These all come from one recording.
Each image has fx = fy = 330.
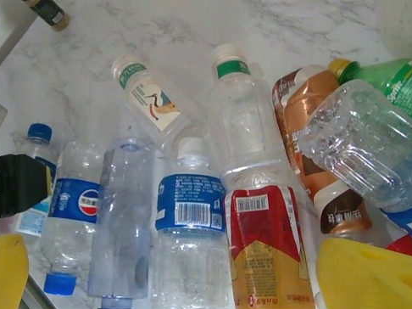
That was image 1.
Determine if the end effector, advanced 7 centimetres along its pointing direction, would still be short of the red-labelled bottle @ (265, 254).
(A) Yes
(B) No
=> A
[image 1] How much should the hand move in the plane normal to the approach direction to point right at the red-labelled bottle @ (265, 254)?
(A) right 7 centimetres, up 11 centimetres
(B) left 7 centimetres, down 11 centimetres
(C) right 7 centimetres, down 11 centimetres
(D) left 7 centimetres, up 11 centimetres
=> C
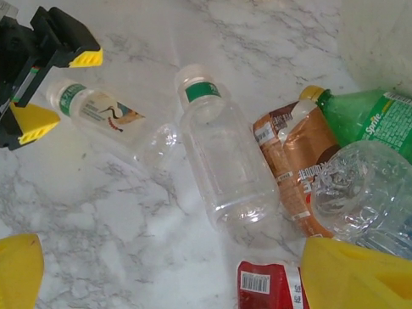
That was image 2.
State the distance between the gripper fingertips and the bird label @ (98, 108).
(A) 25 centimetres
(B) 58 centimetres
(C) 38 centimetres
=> A
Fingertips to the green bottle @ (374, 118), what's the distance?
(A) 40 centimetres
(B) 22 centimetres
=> B
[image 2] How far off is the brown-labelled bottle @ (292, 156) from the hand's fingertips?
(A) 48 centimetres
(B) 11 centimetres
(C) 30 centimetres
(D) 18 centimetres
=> D
